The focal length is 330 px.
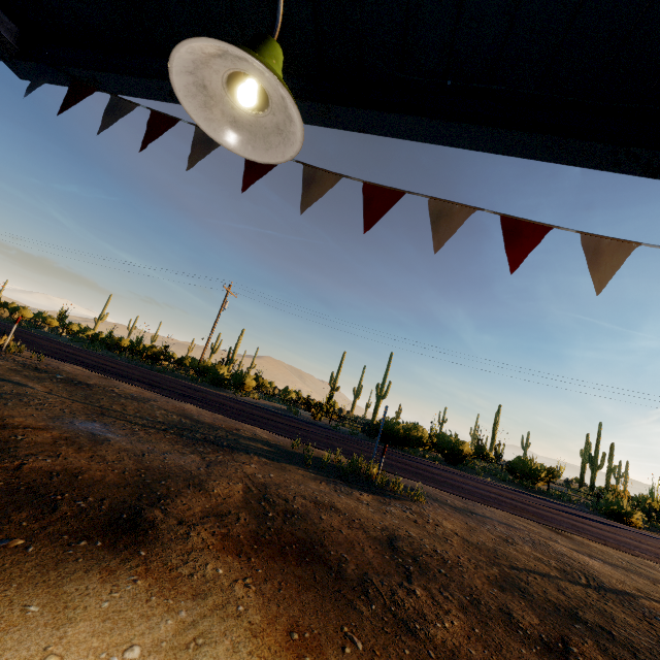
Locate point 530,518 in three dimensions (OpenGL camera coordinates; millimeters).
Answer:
(5485, -5146, -9023)

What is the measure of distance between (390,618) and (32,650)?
2.58 meters

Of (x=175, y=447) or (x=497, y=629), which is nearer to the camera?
(x=497, y=629)

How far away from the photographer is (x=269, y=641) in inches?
88.4

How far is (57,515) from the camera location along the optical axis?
115 inches

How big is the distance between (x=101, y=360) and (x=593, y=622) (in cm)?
2014

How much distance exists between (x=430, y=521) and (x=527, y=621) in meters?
2.51

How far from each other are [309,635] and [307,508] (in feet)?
8.03

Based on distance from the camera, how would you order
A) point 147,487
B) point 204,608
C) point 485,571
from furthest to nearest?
point 485,571
point 147,487
point 204,608

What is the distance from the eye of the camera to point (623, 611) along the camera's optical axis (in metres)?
4.66

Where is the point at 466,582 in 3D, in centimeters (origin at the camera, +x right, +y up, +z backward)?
(169, -311, -407)

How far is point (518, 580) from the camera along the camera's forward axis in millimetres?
4613

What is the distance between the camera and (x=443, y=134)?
2.61 m

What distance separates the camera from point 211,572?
2.75 meters

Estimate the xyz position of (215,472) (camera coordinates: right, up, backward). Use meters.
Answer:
(-1.81, -2.25, -5.20)

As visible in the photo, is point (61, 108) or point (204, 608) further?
point (61, 108)

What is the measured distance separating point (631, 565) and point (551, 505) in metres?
7.28

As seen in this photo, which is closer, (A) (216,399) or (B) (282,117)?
(B) (282,117)

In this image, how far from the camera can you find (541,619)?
149 inches

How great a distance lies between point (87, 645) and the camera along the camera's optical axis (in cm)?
186

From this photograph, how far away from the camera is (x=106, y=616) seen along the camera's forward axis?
208cm

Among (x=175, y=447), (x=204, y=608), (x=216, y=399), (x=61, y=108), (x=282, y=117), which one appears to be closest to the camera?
(x=282, y=117)

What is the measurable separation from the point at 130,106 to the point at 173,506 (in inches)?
159
